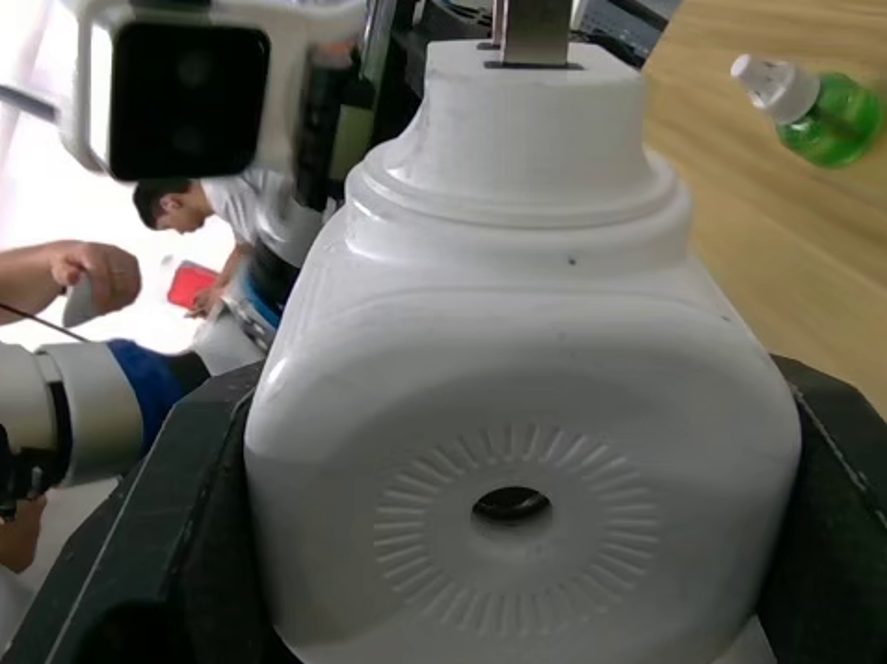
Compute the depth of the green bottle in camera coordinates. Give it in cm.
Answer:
35.9
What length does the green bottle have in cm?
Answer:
8.0
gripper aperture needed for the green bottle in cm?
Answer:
3.6
